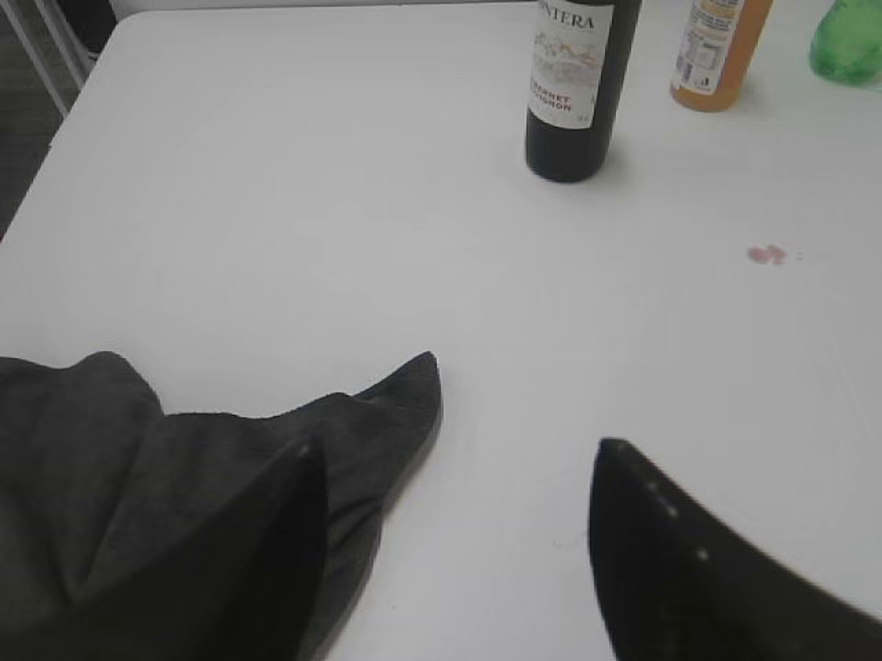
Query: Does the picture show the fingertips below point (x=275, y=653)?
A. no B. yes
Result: A
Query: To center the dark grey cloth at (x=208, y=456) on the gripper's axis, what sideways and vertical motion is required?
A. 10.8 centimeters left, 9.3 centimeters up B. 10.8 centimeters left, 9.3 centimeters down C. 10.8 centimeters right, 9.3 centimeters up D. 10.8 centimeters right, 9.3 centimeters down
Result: B
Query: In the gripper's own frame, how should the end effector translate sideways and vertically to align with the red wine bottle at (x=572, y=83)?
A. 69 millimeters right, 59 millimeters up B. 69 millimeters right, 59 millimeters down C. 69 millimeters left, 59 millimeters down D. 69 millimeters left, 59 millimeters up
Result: A
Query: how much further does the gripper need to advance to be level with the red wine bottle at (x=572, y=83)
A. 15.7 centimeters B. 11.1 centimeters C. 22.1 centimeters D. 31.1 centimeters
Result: D
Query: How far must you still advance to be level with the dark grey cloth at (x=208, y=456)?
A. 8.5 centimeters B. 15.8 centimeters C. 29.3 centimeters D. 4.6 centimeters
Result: B
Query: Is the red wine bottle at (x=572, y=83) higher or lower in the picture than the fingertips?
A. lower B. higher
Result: B
